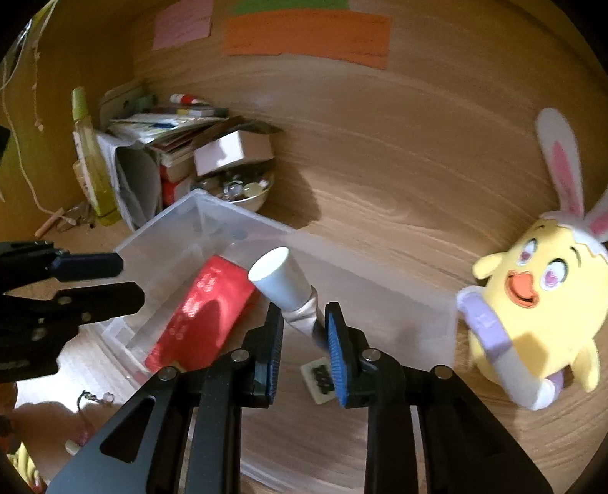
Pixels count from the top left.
Operator: At what distance from the camera does point x=317, y=102 appear? Measure in centimetres.
Robot: roughly 23.3 centimetres
Operator: At what distance from the camera does point x=116, y=359 appear? Measure in centimetres.
Robot: roughly 15.1 centimetres
Operator: At what distance from the camera does point x=423, y=285 appear? Measure in centimetres.
Robot: roughly 16.2 centimetres
